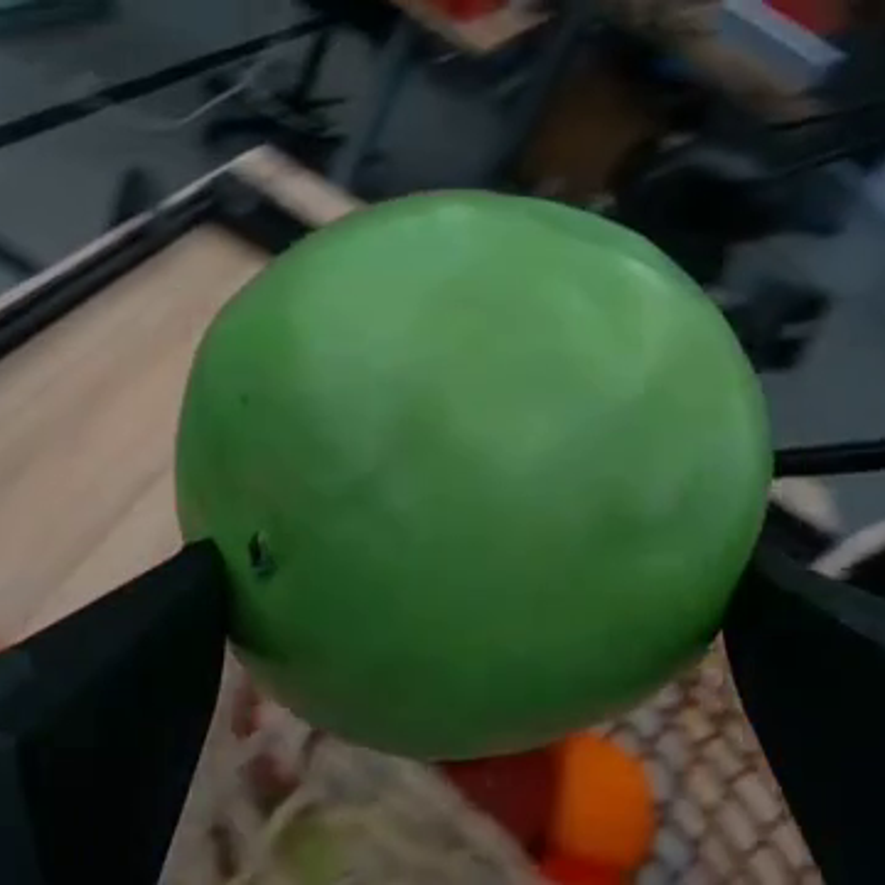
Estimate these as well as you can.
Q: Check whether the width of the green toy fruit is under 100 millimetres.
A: Yes
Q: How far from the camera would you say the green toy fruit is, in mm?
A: 85 millimetres
